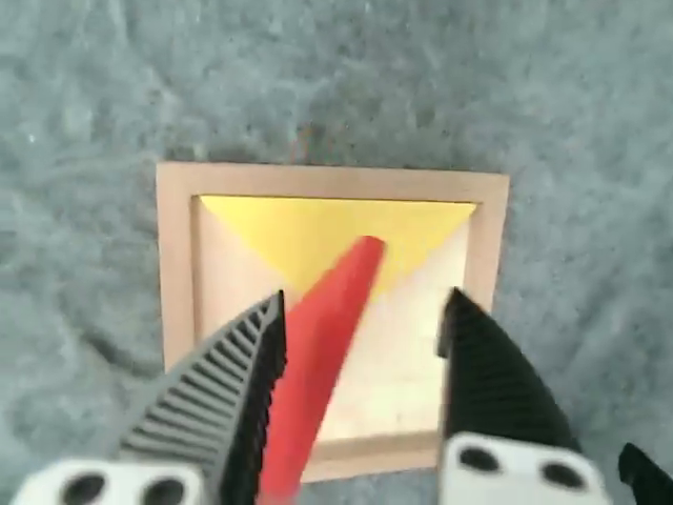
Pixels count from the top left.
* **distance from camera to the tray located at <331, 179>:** 5.9 in
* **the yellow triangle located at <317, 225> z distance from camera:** 6.0 in
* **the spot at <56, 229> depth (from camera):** 5.7 in
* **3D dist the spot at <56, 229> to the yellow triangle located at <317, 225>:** 3.1 in
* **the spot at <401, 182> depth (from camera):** 6.1 in
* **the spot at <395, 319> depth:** 6.6 in
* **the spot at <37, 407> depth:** 6.2 in
